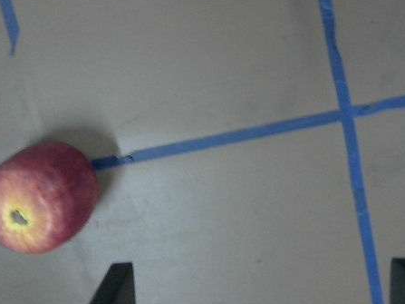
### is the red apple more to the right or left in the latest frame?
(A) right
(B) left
B

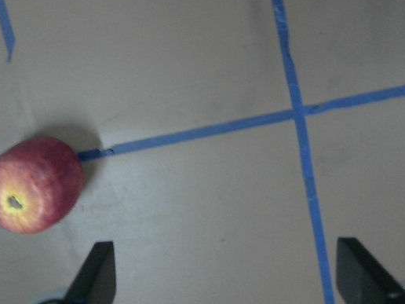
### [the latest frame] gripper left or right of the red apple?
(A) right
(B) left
A

